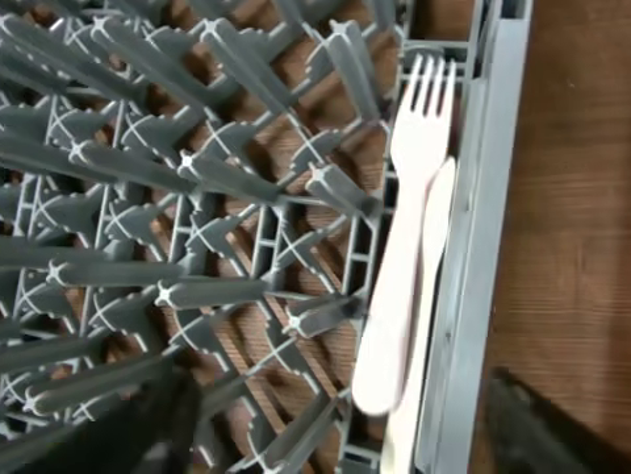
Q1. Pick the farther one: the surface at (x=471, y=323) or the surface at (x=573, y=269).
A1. surface at (x=573, y=269)

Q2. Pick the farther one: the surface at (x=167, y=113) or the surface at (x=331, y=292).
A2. surface at (x=167, y=113)

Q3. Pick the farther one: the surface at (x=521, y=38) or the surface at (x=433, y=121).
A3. surface at (x=433, y=121)

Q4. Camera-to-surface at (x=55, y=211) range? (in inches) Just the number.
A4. 10.2

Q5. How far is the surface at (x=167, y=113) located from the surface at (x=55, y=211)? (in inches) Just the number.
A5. 3.4

